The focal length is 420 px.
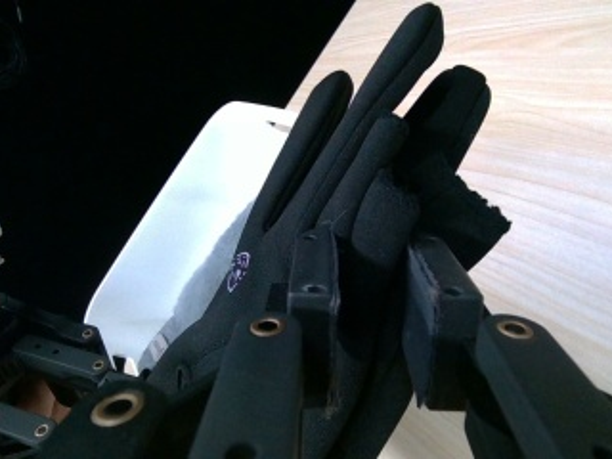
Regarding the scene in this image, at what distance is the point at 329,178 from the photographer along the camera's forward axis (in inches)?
4.18

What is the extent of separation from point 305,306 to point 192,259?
43.0cm

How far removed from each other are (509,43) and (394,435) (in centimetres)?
32.3

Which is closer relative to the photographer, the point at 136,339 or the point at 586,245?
the point at 586,245

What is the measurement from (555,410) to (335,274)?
0.04 metres

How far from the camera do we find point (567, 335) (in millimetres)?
222

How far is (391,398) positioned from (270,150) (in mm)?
399

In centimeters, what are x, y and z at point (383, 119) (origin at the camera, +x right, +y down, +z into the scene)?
(1.7, -2.4, 9.1)

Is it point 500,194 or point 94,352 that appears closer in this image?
point 94,352

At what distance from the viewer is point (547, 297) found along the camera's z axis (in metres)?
0.24

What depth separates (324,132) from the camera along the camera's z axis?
0.416 ft

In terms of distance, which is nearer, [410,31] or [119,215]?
[410,31]

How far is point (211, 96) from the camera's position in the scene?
3.261 feet

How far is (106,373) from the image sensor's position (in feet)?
0.68

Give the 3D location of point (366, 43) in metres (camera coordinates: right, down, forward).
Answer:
(0.073, -0.225, 0.497)

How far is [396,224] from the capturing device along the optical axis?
89 mm

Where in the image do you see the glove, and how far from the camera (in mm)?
(341,173), 105 mm

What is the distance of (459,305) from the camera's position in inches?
2.71
